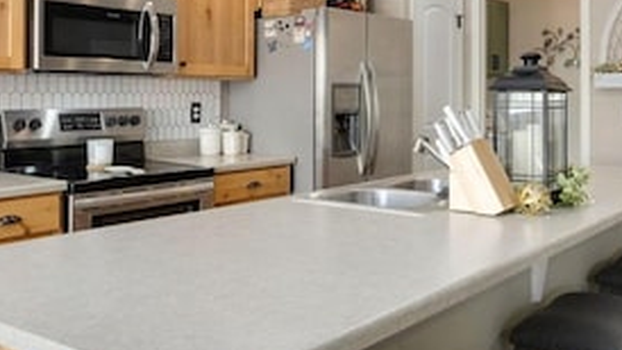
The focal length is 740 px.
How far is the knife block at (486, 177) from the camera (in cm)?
208.0
